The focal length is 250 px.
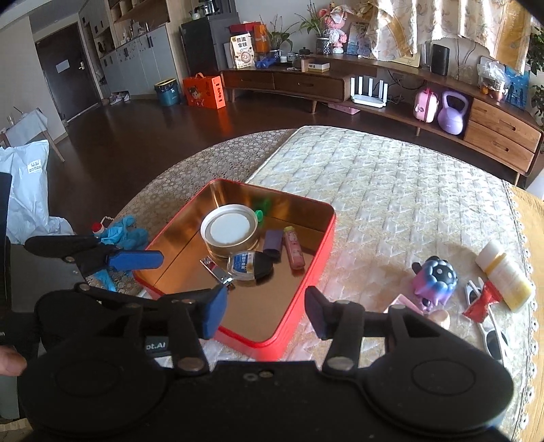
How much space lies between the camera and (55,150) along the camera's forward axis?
199.8cm

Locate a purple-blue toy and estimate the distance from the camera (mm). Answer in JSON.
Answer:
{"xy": [435, 279], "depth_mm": 222}

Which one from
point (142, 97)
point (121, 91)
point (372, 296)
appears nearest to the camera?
point (372, 296)

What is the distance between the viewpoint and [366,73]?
137.4 cm

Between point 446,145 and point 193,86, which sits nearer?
point 446,145

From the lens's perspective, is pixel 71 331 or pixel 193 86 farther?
pixel 193 86

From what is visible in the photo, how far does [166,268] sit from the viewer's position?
316 mm

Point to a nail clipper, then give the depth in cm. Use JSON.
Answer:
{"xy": [218, 272], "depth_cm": 29.9}

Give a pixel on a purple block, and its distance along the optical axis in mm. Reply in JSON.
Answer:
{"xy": [274, 240], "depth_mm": 316}

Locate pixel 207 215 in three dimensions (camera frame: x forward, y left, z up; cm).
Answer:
(34.1, 8.1, 2.3)

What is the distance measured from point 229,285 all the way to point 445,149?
1.619m

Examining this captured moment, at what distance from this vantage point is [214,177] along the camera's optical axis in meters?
0.471

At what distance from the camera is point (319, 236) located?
12.85 inches

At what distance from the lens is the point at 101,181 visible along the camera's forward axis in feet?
5.180

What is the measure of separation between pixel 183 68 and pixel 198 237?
2716mm

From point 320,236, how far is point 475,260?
233 millimetres

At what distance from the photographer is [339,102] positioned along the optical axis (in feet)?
4.991

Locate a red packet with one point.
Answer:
(483, 301)

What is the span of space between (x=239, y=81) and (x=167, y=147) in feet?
2.782

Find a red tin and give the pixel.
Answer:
[306,272]

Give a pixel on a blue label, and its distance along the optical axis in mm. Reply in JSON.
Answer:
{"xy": [242, 264], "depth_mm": 291}

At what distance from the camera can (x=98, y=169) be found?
1.737m

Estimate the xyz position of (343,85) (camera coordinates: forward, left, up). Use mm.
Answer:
(1410, -502, 961)
